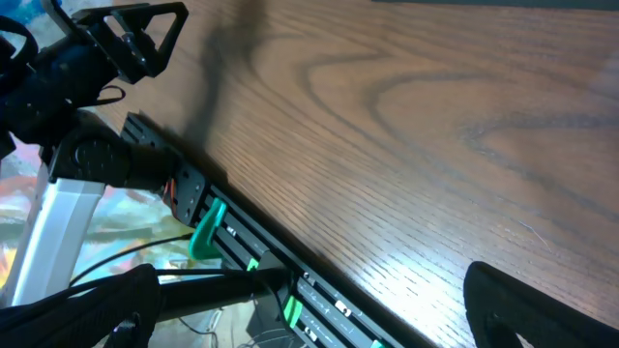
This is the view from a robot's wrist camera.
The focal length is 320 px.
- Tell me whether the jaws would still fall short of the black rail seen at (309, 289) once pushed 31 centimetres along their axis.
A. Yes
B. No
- B. No
